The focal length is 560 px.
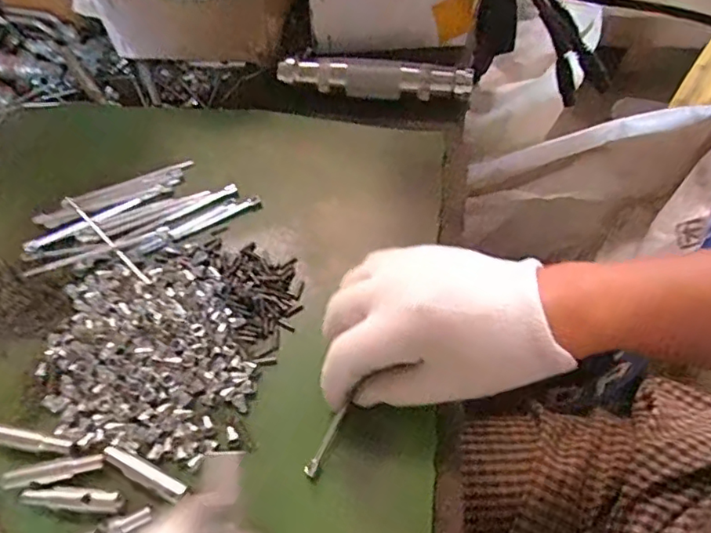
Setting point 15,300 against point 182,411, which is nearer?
point 182,411

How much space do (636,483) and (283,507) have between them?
245 millimetres

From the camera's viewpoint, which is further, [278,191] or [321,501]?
[278,191]

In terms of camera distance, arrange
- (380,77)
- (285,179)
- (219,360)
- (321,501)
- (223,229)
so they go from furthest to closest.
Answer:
1. (285,179)
2. (380,77)
3. (223,229)
4. (219,360)
5. (321,501)

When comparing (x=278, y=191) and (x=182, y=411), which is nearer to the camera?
(x=182, y=411)

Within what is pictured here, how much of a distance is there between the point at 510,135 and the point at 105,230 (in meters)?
0.423

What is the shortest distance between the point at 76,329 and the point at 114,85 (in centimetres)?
20.5

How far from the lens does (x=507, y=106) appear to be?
0.587 m

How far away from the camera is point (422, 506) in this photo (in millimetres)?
284

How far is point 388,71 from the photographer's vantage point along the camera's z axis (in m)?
0.403

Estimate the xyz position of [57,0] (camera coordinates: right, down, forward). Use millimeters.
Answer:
(-227, -203, 430)

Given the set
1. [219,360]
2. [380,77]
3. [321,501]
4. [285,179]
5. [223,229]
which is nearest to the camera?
[321,501]

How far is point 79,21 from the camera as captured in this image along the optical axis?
0.441 meters

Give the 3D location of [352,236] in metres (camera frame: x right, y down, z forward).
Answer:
(-0.003, -0.027, 0.493)

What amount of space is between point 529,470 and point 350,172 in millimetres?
270

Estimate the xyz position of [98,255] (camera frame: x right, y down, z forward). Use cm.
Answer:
(-16.4, -0.7, 35.4)

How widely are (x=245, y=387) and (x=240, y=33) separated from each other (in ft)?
0.847

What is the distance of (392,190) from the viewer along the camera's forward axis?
45.3cm

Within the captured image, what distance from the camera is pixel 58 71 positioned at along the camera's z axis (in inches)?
17.05

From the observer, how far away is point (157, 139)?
0.412 metres

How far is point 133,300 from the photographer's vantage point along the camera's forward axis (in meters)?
0.335

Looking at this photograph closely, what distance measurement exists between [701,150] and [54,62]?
60.4 centimetres

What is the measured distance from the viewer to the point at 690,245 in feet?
1.769
